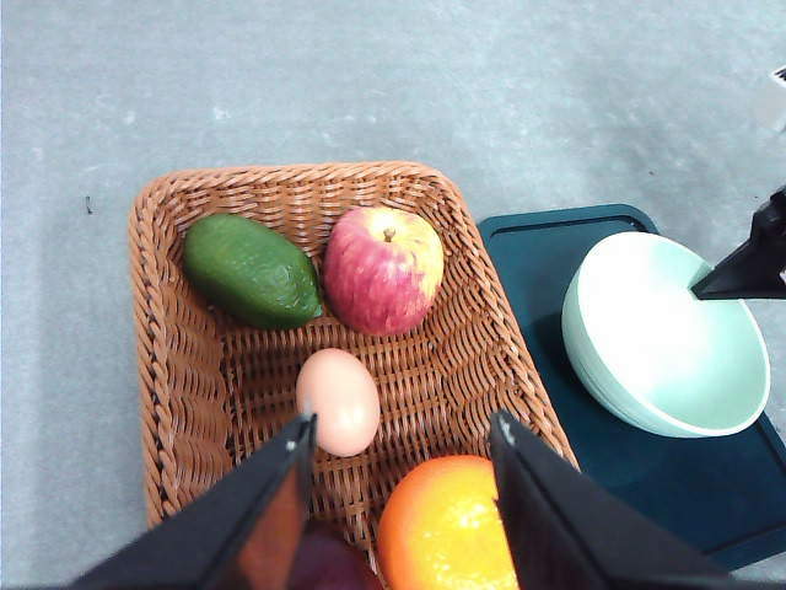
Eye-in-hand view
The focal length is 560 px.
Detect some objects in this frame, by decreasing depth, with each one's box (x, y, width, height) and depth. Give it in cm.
1. dark blue tray: [480, 205, 306, 364], 35.9 cm
2. brown wicker basket: [129, 162, 447, 406], 30.5 cm
3. red apple: [323, 206, 120, 130], 30.0 cm
4. brown egg: [296, 349, 83, 108], 29.1 cm
5. orange fruit: [378, 456, 140, 134], 24.7 cm

